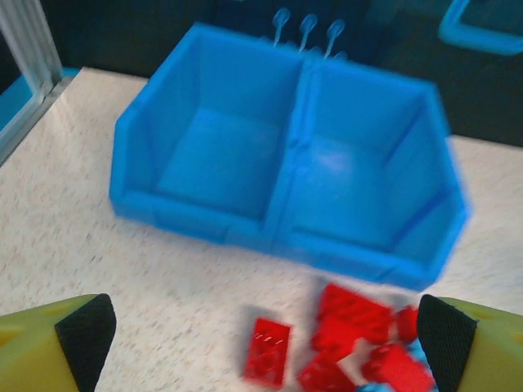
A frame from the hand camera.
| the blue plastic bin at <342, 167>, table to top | 0.112 meters |
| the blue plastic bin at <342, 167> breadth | 0.302 meters |
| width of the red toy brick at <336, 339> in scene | 0.032 meters |
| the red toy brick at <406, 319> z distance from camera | 0.291 meters |
